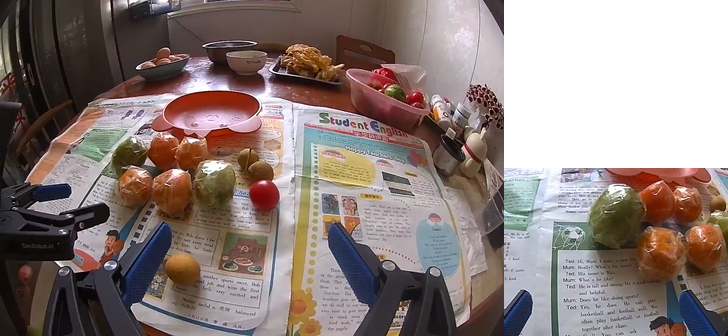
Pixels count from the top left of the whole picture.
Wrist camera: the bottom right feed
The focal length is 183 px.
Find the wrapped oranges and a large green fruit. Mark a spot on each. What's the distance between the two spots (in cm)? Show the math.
Wrapped oranges: pixel (659, 251), depth ≈ 13.0 cm
Large green fruit: pixel (616, 215), depth ≈ 13.9 cm
Gap across the image ≈ 4.1 cm
Depth gap = 13.9 − 13.0 = 0.9 cm
Total distance = √(gap across the image² + depth gap²) = √(4.1² + 0.9²) = 4.2 cm
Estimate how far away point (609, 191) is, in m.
0.15
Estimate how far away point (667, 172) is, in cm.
24.5
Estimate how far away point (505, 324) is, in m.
0.07
